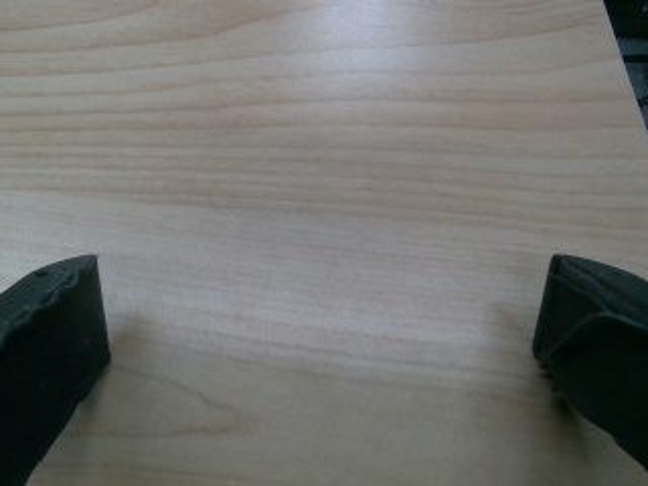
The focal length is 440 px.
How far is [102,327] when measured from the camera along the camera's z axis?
0.08 m

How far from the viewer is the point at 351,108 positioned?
130 mm

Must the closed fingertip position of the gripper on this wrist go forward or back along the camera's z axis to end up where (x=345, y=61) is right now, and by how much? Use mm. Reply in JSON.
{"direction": "forward", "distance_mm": 25}

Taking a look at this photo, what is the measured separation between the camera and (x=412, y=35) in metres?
0.14

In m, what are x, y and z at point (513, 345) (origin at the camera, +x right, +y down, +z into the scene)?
(0.042, 0.023, 0.102)

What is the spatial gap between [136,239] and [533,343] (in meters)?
0.10

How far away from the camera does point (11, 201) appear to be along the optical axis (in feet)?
0.35

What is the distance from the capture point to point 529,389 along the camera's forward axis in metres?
0.10

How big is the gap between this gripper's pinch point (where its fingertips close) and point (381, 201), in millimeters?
24

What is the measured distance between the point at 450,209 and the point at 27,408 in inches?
3.92

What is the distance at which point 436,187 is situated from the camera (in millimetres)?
119

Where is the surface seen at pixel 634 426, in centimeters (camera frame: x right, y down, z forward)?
(4.5, 2.7, 6.9)

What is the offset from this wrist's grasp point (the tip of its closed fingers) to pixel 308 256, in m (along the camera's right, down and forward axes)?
(-0.002, -0.003, -0.005)

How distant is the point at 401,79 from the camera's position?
136mm

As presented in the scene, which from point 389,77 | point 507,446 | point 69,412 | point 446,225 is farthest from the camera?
point 389,77

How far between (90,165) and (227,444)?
8.1 centimetres

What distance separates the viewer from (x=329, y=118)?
0.13 m

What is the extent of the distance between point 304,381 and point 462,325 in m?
0.04

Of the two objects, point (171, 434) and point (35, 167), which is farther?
point (35, 167)

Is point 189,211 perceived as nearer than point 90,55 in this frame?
Yes

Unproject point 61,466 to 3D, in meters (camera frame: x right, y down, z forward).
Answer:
(-0.052, 0.045, 0.082)

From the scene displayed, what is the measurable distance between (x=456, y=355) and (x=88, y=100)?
4.79 inches

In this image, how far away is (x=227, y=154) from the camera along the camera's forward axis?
0.12 m

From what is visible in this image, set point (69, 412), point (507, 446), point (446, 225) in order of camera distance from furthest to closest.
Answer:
point (446, 225)
point (507, 446)
point (69, 412)

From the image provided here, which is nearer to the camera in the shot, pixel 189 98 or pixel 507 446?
pixel 507 446

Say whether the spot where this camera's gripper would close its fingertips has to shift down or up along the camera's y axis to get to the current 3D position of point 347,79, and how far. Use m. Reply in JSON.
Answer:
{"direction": "up", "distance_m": 0.056}

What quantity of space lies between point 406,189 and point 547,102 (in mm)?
55
